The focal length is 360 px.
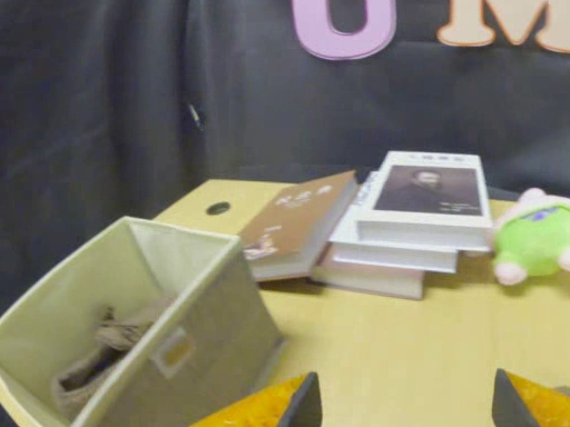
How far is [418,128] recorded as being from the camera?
769 millimetres

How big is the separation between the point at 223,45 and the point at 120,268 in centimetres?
74.9

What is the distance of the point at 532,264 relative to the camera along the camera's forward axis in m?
0.376

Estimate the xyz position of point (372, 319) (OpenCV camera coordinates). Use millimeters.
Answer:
(102, 149, 420)

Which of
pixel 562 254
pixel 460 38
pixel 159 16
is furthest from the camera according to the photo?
pixel 159 16

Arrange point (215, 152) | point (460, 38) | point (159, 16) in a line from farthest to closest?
point (215, 152) → point (159, 16) → point (460, 38)

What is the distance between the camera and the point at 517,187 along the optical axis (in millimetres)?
694

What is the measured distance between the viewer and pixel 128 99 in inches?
34.86

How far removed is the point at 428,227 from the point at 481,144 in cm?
43.8

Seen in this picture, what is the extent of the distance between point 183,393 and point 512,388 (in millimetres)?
261

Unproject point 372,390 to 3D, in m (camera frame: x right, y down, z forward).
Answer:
(0.078, 0.212, 0.331)

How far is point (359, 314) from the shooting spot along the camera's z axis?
43.3 cm

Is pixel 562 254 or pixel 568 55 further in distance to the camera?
pixel 568 55

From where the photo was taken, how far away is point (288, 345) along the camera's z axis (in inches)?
16.41

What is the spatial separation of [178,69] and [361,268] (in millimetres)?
845

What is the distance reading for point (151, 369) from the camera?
0.240 meters

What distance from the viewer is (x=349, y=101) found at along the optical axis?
32.61 inches

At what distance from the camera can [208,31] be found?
0.890m

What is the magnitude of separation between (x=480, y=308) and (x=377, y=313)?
0.130 metres

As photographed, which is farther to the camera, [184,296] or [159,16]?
[159,16]

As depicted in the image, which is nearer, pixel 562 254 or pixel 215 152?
pixel 562 254

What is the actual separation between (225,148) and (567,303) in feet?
3.130

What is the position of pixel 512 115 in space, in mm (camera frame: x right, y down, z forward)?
(455, -253, 632)
